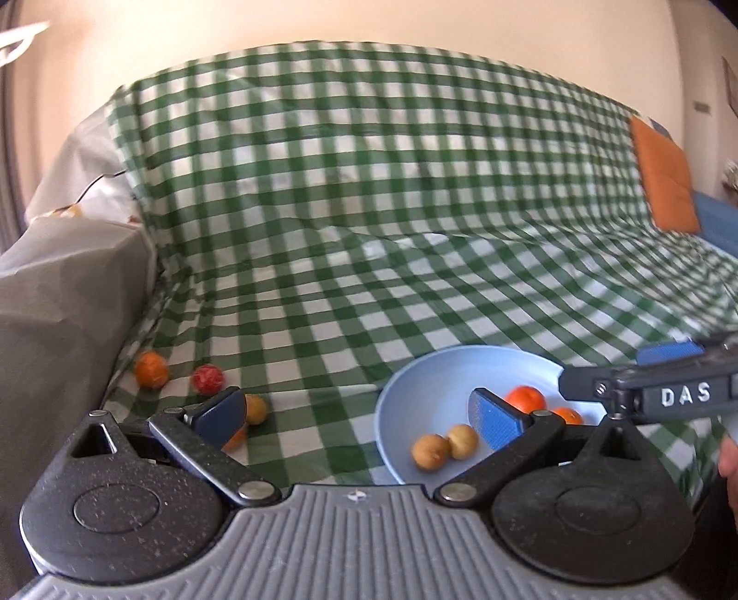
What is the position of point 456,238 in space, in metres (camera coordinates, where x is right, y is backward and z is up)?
(0.168, -0.570, 0.119)

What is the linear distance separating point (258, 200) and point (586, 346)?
0.540 m

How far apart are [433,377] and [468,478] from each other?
24.6 centimetres

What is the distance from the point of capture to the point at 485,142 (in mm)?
644

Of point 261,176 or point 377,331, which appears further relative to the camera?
point 261,176

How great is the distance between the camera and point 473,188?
0.654 m

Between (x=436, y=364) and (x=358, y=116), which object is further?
(x=358, y=116)

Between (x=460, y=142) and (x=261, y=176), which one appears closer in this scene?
(x=261, y=176)

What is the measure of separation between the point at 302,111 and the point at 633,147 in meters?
1.063

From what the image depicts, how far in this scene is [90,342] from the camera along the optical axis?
245 millimetres

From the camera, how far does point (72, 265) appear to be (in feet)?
0.806

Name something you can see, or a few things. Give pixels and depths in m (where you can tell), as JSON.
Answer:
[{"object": "loose fruits", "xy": [208, 379], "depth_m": 0.293}, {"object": "orange cushion", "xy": [664, 176]}]

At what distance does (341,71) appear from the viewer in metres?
0.536

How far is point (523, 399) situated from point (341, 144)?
51.3 centimetres

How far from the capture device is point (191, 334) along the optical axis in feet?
1.247

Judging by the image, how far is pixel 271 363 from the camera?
34.7cm

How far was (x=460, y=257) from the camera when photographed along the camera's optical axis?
551 millimetres

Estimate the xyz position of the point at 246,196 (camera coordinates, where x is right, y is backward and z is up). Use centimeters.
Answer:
(-19.2, -54.0, 18.9)
